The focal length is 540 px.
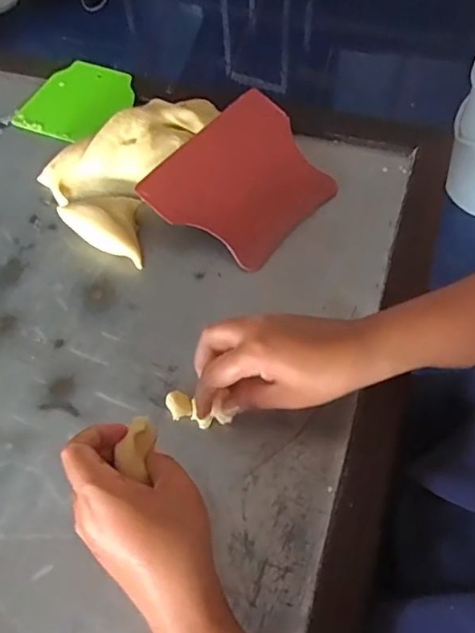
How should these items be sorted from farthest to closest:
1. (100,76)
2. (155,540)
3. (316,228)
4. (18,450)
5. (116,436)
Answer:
(100,76), (316,228), (18,450), (116,436), (155,540)

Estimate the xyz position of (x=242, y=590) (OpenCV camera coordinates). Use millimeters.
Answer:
(4, 194, 380)

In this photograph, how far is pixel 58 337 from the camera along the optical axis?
489mm

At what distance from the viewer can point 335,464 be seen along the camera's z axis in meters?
0.416

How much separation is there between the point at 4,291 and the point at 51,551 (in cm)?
23.9

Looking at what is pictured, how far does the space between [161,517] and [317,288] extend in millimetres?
257

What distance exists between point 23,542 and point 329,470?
234mm

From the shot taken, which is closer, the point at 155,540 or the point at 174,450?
the point at 155,540

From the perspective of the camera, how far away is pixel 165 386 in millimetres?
465

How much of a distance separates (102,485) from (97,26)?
2.079 meters

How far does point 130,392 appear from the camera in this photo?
463mm

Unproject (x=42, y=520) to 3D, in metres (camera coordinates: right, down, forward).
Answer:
(-0.145, 0.153, 0.411)

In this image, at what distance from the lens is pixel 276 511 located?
410 millimetres

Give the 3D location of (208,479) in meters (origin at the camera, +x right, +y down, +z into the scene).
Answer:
(-0.022, 0.129, 0.427)

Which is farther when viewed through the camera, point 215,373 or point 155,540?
point 215,373

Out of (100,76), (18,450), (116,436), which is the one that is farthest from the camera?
(100,76)

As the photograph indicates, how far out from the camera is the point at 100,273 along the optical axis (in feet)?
1.710

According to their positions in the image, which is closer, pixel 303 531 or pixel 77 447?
pixel 77 447

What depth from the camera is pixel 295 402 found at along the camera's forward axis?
0.397 metres

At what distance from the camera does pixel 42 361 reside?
477 mm

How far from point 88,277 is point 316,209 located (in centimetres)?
22.8

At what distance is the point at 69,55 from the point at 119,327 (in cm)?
179.4

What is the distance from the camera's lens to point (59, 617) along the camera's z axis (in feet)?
1.257
